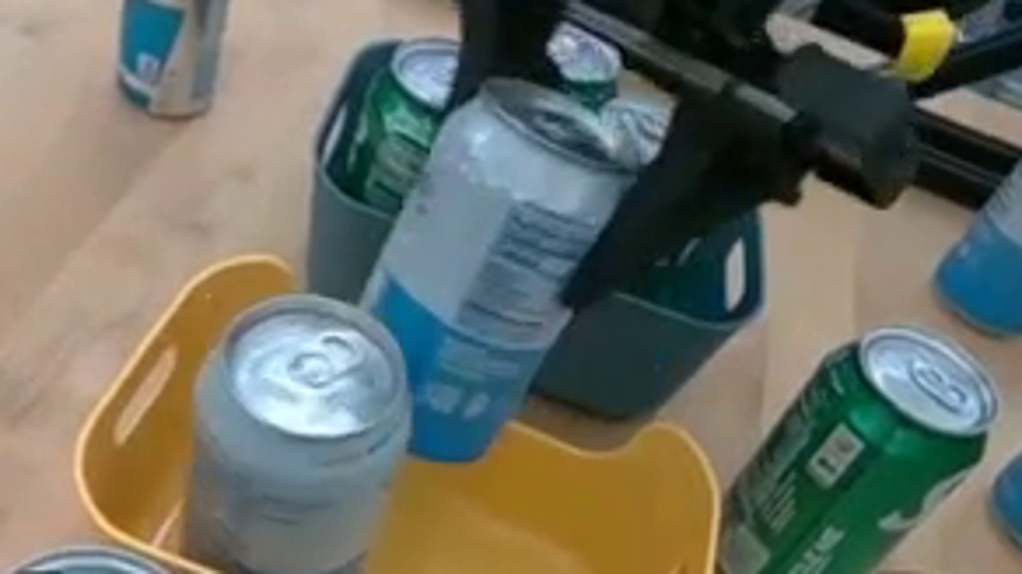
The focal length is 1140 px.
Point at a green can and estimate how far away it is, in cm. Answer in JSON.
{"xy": [876, 442], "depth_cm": 40.3}
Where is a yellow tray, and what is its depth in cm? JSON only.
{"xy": [558, 526], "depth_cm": 46.4}
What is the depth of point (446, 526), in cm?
46.5
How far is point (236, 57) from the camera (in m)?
0.660
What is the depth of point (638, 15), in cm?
34.4
